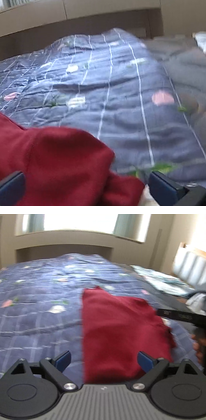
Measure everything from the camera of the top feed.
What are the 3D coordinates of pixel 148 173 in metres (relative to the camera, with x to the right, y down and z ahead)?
(0.053, 0.080, 0.235)

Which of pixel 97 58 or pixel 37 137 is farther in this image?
pixel 97 58

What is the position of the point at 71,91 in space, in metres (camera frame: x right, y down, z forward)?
(-0.073, -0.027, 0.497)

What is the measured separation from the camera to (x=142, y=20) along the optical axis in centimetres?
161.7

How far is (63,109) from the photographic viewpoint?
16.57 inches

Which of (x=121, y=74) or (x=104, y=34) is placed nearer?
(x=121, y=74)

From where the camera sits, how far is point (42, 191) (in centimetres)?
19.2

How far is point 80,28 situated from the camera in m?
1.666

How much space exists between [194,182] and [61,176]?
144mm

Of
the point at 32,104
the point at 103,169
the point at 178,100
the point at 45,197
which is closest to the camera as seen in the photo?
the point at 45,197

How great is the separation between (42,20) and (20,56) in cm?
54.9

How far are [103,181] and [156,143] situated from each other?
0.109 meters

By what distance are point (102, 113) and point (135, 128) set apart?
80 millimetres

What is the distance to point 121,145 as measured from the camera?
11.32 inches

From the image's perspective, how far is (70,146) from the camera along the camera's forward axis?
0.236 meters

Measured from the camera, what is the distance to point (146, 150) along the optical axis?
0.271m

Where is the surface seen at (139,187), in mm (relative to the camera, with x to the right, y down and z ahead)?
(36, 82, 199)

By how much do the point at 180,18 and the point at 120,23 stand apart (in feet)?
1.535

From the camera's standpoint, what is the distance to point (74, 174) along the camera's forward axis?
20.2 centimetres

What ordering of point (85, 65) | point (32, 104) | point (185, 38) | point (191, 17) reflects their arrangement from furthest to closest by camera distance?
point (191, 17) → point (185, 38) → point (85, 65) → point (32, 104)

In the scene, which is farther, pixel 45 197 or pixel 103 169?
pixel 103 169

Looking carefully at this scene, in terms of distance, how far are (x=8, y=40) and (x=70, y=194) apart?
1957 millimetres

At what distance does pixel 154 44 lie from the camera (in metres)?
0.968
